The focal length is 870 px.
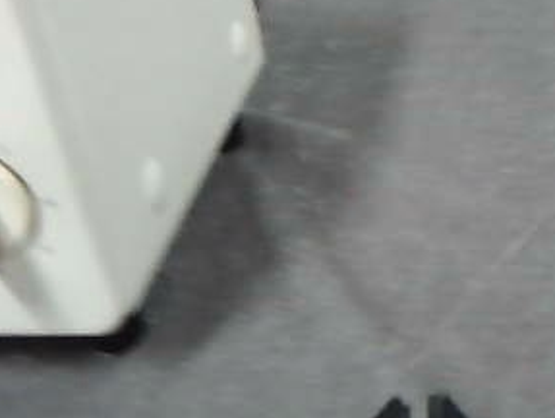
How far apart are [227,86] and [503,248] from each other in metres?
0.14

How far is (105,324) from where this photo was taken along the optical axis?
28.5cm

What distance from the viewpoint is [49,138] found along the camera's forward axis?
249 millimetres

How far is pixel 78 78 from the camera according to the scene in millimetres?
257

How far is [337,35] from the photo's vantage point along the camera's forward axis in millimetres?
542

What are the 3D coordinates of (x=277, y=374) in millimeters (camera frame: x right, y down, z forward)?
(0, 56, 299)

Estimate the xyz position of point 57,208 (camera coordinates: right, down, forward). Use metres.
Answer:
(-0.062, 0.000, 0.262)

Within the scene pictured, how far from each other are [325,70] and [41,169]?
0.884ft

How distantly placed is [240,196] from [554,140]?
14.9cm

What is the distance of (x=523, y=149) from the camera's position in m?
0.40

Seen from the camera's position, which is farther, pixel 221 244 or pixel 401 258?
pixel 221 244

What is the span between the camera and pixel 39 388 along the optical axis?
1.025 ft

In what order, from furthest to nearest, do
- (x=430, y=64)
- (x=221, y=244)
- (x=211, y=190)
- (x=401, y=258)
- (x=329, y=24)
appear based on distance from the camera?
(x=329, y=24), (x=430, y=64), (x=211, y=190), (x=221, y=244), (x=401, y=258)

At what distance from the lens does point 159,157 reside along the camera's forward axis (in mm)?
313

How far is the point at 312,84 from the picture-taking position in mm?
487

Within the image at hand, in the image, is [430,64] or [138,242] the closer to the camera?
[138,242]

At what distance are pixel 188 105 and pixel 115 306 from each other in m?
0.09

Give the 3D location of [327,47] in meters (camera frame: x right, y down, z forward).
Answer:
(0.030, -0.097, 0.526)

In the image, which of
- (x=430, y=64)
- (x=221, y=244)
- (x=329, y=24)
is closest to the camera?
(x=221, y=244)

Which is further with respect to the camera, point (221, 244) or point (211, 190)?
point (211, 190)

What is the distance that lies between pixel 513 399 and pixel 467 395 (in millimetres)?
15

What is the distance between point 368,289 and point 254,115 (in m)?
0.16

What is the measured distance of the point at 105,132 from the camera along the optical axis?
273 millimetres
